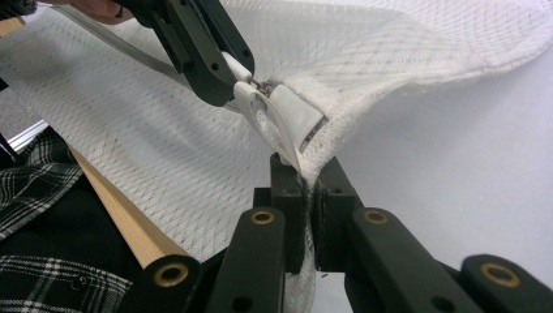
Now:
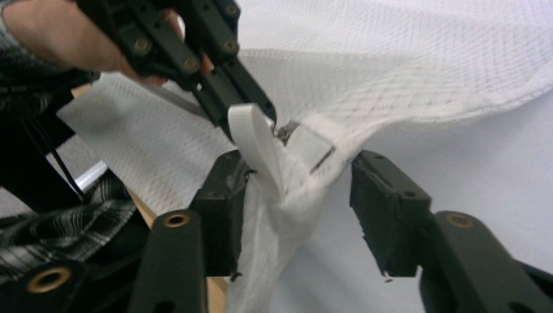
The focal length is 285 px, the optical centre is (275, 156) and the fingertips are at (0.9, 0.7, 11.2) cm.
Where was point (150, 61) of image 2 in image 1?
out of view
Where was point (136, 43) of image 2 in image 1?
out of view
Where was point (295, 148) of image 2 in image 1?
[279, 111]
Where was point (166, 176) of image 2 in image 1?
[121, 139]
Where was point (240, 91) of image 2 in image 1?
[215, 34]
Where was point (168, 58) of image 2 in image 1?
out of view
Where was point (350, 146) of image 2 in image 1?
[346, 117]
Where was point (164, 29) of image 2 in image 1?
out of view
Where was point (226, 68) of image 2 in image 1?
[198, 0]
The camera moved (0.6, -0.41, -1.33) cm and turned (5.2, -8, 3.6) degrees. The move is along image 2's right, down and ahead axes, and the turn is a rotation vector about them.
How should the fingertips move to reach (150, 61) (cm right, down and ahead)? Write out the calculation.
Same point in image 1: out of view, so can't triangulate
Estimated depth: about 14.3 cm
Right of the camera = (x - centre x) * depth / focal length = (150 - 275) * 14.3 / 285 = -6.3 cm
Down from the camera = (y - centre y) * depth / focal length = (61 - 156) * 14.3 / 285 = -4.8 cm
From the fingertips = (right, down, depth) - fingertips = (-6.3, -4.8, 14.3) - (0.9, 0.7, 11.2) = (-7.2, -5.5, 3.1) cm
Between the fingers? no
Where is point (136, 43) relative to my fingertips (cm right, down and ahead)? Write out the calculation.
Same point in image 1: out of view, so can't triangulate
Estimated depth: about 13.7 cm
Right of the camera = (x - centre x) * depth / focal length = (136 - 275) * 13.7 / 285 = -6.7 cm
Down from the camera = (y - centre y) * depth / focal length = (43 - 156) * 13.7 / 285 = -5.4 cm
From the fingertips = (right, down, depth) - fingertips = (-6.7, -5.4, 13.7) - (0.9, 0.7, 11.2) = (-7.6, -6.1, 2.5) cm
Between the fingers? no
